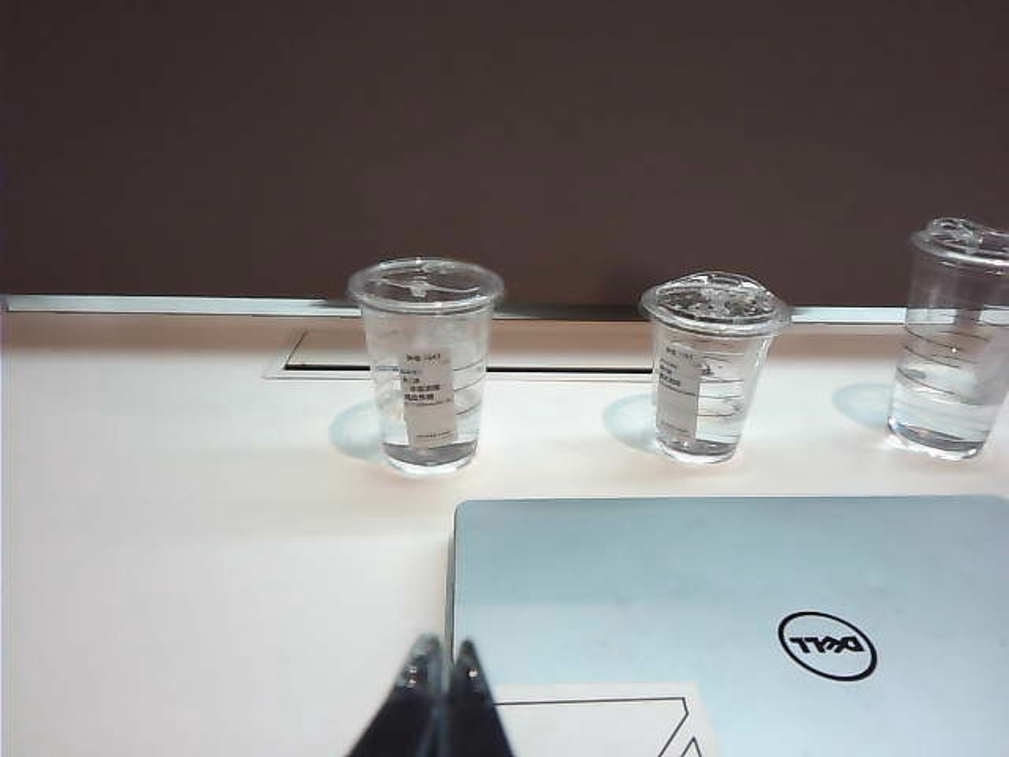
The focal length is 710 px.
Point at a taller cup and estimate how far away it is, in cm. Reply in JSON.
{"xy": [426, 306], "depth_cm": 41.4}
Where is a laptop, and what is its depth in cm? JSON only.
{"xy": [828, 626], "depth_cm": 32.7}
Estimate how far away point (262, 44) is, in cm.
62.5
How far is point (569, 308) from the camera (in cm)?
75.0
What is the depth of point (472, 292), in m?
0.437
